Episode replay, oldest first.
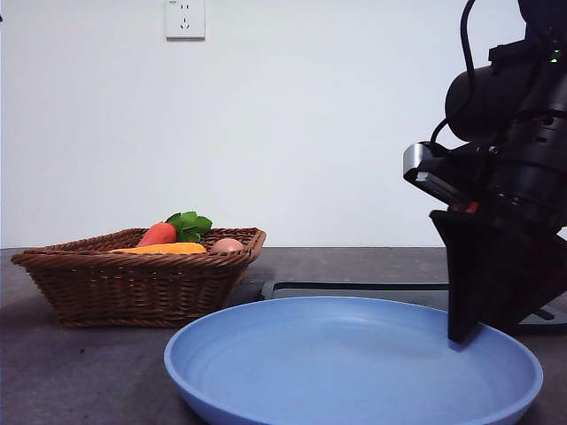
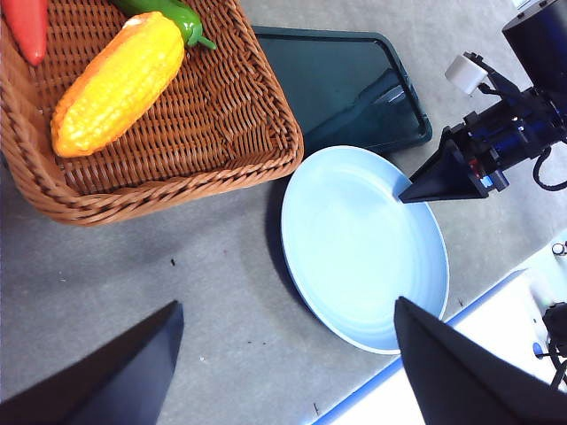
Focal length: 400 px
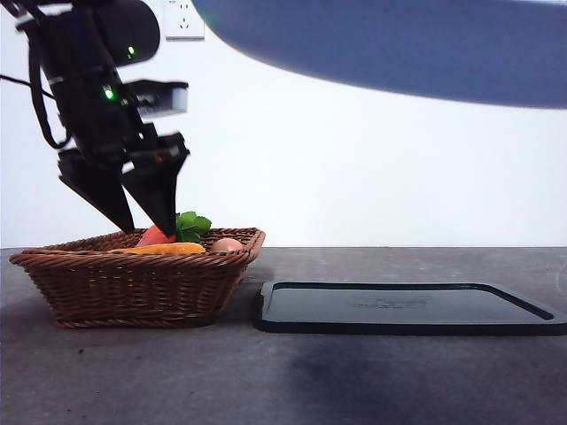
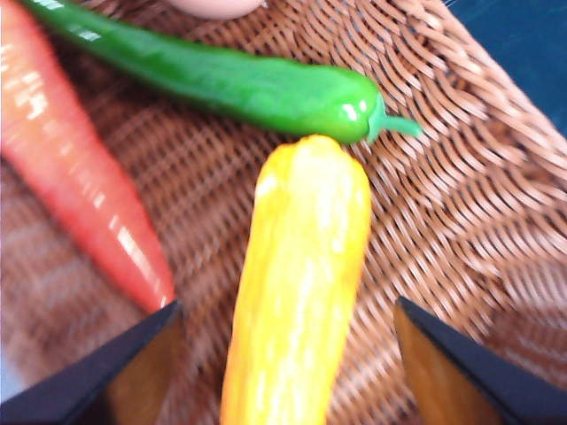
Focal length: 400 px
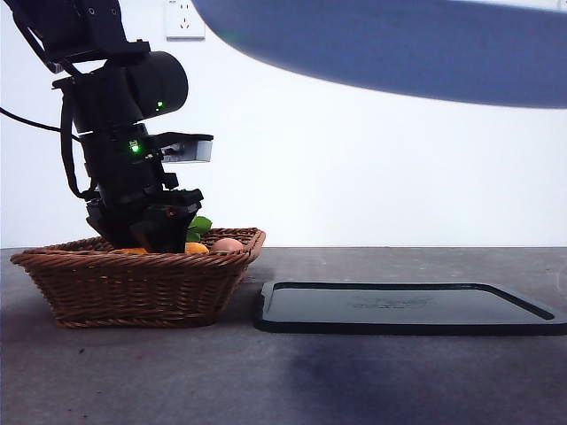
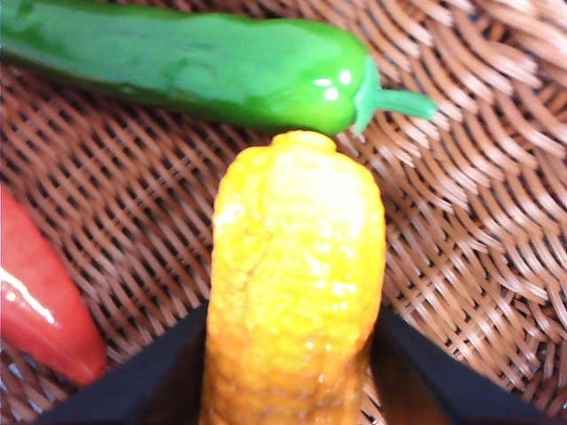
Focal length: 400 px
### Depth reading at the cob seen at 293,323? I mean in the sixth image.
0.086m

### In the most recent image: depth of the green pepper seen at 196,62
0.115m

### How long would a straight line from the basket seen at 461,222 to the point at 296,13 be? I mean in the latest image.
0.089m

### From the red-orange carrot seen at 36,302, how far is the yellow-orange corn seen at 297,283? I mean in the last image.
0.087m

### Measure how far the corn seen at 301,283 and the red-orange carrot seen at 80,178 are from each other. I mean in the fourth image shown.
0.100m

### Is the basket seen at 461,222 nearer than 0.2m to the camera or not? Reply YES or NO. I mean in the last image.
YES

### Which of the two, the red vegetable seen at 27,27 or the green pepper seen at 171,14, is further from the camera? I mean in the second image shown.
The green pepper

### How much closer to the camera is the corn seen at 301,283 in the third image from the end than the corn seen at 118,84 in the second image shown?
0.121m

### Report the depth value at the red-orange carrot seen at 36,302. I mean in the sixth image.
0.122m

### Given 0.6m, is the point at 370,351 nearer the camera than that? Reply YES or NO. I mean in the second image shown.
YES

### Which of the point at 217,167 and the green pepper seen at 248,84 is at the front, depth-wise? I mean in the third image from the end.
The green pepper seen at 248,84

